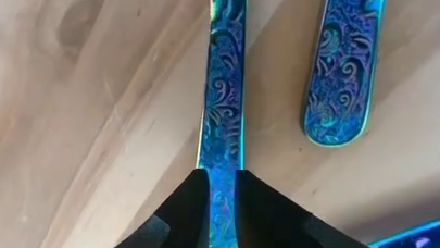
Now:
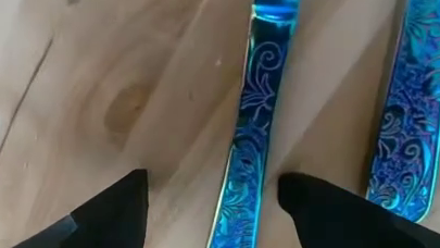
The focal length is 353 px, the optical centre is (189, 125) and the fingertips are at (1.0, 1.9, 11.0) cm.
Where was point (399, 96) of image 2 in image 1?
[336, 13]
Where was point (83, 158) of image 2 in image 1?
[38, 70]
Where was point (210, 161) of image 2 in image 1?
[160, 75]
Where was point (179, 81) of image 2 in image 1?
out of view
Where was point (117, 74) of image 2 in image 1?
out of view
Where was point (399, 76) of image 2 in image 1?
out of view
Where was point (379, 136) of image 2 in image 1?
[318, 53]
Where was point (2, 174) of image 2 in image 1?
out of view
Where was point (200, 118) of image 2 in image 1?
[148, 34]
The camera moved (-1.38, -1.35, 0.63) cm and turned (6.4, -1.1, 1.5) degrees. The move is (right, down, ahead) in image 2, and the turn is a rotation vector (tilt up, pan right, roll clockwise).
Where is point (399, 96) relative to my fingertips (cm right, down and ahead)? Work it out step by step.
In image 1: (336, 13)
Lens distortion: small
Corrected for the turn = (336, 13) rotated by (-6.4, 1.1, -1.5) degrees = (337, 51)
Disparity in x = 337 - 399 = -62 px
Pixels from centre = 337 - 189 = 148 px
Depth = (focal length * move right - pixels from centre * move ahead) / disparity = (353 * (-1.38) - 148 * 0.63) / (-62) = (-487.14 - 93.24) / (-62) = -580.38 / (-62) = 9.4 cm
Right of the camera = (x - centre x) * depth / focal length = (399 - 189) * 9.4 / 353 = 5.6 cm
Down from the camera = (y - centre y) * depth / focal length = (96 - 125) * 9.4 / 353 = -0.8 cm
From the fingertips = (right, down, depth) - fingertips = (5.6, -0.8, 9.4) - (1.0, 1.9, 11.0) = (4.6, -2.7, -1.6) cm
Would the fingertips close on that exact spot? no
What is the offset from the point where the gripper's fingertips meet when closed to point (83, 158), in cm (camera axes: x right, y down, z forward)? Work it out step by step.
In image 1: (38, 70)
Lens distortion: small
Corrected for the turn = (38, 70) rotated by (-6.4, 1.1, -1.5) degrees = (47, 114)
Disparity in y = 114 - 158 = -44 px
Pixels from centre = 114 - 125 = -11 px
Depth = (focal length * move down - pixels from centre * move ahead) / disparity = (353 * (-1.35) - (-11) * 0.63) / (-44) = (-476.55 - (-6.93)) / (-44) = -469.62 / (-44) = 10.7 cm
Right of the camera = (x - centre x) * depth / focal length = (83 - 189) * 10.7 / 353 = -3.2 cm
Down from the camera = (y - centre y) * depth / focal length = (158 - 125) * 10.7 / 353 = 1.0 cm
From the fingertips = (right, down, depth) - fingertips = (-3.2, 1.0, 10.7) - (1.0, 1.9, 11.0) = (-4.2, -0.9, -0.3) cm
Would the fingertips close on that exact spot? maybe
